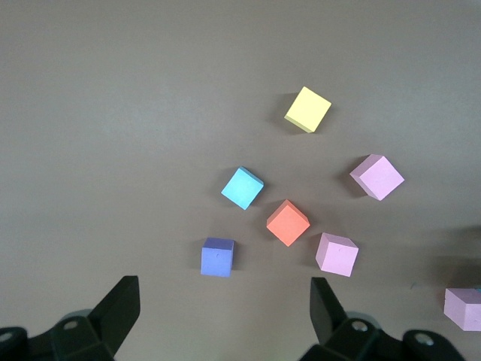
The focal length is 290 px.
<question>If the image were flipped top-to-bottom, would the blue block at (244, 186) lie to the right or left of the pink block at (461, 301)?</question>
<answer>left</answer>
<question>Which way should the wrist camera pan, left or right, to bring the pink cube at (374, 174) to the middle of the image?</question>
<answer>right</answer>
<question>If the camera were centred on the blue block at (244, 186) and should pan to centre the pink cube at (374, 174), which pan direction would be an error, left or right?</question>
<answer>left</answer>
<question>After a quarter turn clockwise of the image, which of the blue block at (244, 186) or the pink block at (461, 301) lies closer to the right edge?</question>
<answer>the blue block</answer>
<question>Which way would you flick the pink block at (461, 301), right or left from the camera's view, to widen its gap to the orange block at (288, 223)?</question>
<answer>right</answer>
